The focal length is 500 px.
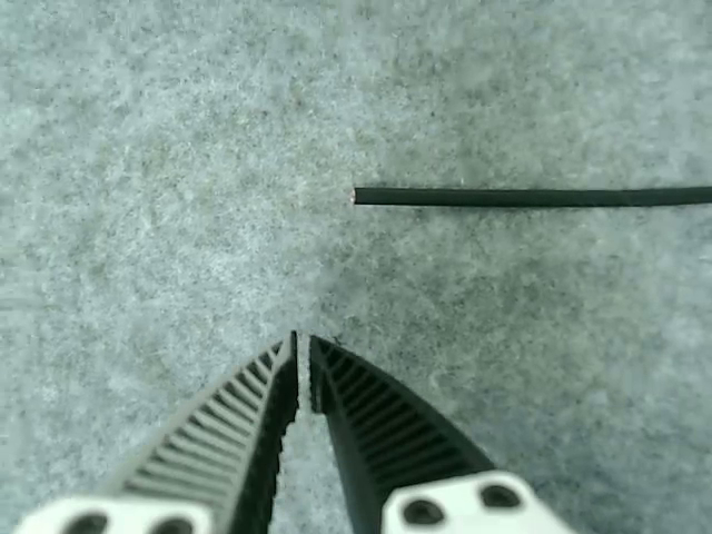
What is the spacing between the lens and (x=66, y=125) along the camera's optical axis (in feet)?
0.585

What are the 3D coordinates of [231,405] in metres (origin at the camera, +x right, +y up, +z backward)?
(-0.024, -0.027, -0.098)

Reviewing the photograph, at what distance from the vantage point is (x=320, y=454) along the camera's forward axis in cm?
15.6

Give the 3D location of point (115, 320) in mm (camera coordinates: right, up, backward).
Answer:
(-79, -18, -168)

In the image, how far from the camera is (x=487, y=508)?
0.072m

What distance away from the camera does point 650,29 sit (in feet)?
0.541

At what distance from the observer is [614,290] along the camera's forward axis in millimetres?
155

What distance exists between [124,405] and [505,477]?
13.2 cm

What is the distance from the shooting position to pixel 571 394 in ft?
0.500

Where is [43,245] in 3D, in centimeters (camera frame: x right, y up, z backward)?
(-10.6, 0.7, -17.3)

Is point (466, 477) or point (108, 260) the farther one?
point (108, 260)

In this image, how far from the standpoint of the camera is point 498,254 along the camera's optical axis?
0.160m

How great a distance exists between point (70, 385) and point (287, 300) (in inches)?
3.03

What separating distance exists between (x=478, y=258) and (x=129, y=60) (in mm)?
141

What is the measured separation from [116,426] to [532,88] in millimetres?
175

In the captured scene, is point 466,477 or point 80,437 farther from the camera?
point 80,437

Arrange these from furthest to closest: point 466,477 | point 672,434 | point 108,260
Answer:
point 108,260 → point 672,434 → point 466,477

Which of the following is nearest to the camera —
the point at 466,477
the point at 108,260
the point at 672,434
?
the point at 466,477

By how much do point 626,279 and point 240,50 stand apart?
149 mm

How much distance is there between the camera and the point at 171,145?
0.174 meters

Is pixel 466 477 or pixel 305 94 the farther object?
pixel 305 94

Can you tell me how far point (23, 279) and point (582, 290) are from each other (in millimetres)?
184

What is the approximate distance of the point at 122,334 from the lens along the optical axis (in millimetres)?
167
